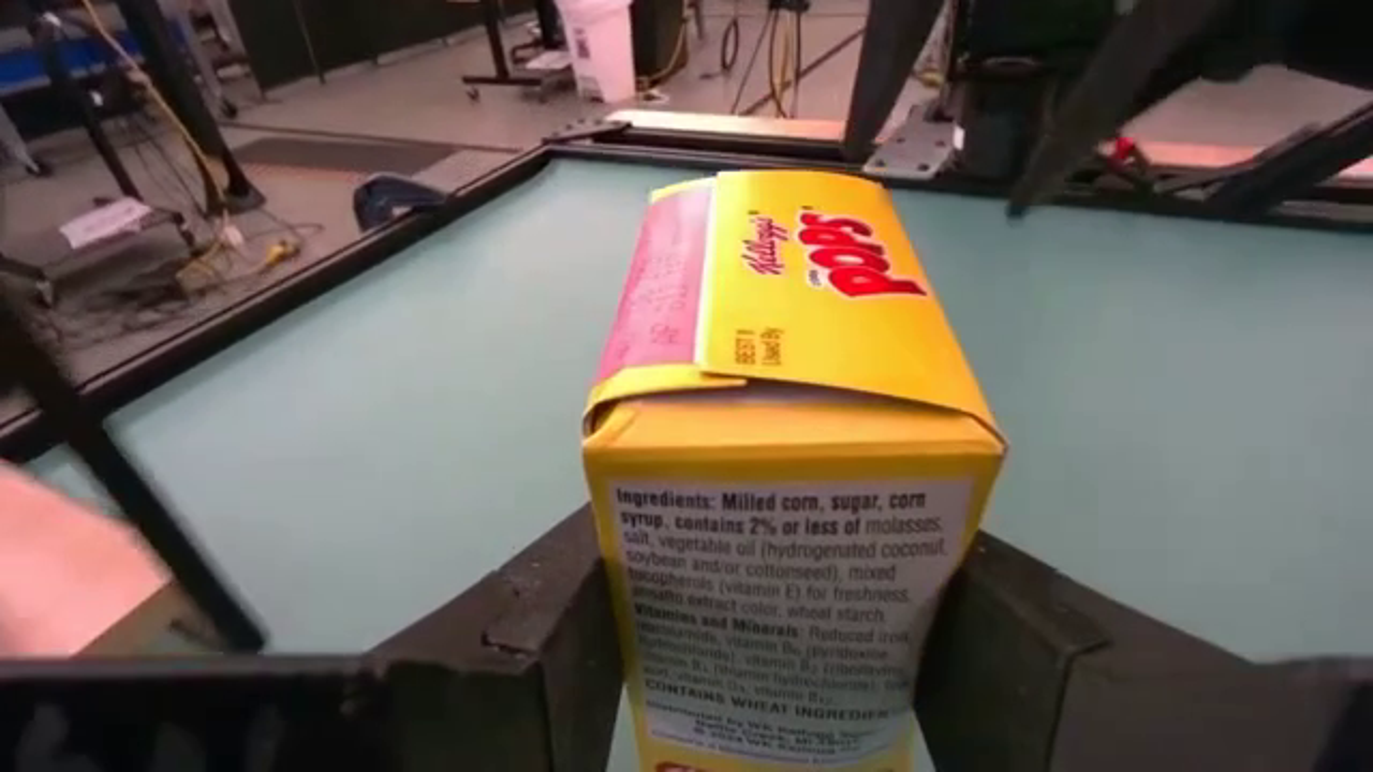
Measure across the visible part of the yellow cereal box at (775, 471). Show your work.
Physical span ≈ 4.0 cm
Edges: (586, 471), (996, 471)
Span in pixels = 996 − 586 = 410 px
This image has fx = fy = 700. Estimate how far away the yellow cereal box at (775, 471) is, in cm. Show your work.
Depth = focal length × physical span / span in pixels = 700 × 4.0 / 410 = 6.8 cm
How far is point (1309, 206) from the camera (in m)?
0.404
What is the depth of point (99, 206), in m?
3.114
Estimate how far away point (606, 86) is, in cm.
423.5
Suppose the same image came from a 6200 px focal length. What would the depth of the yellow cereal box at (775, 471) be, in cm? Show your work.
Depth = focal length × physical span / span in pixels = 6200 × 4.0 / 410 = 60.5 cm
